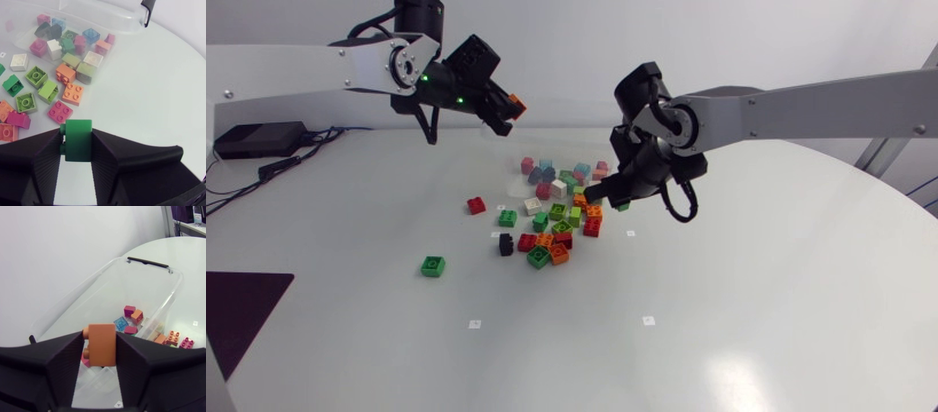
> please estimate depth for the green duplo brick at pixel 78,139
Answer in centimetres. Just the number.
8.8
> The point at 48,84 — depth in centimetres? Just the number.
20.3
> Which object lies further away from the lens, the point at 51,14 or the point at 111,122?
point at 111,122
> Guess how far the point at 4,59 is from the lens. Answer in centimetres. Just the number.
22.8
